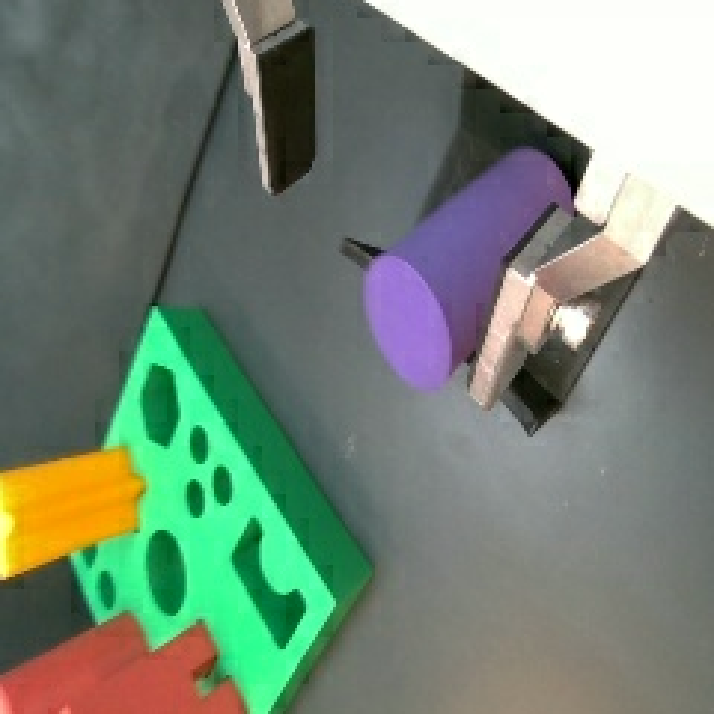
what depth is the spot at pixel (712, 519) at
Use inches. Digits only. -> 9.0
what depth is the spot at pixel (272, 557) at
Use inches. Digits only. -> 12.3
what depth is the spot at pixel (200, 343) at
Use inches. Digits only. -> 14.9
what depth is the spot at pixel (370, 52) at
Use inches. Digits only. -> 12.7
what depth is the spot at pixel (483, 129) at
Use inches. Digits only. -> 10.7
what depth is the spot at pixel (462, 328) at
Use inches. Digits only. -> 7.4
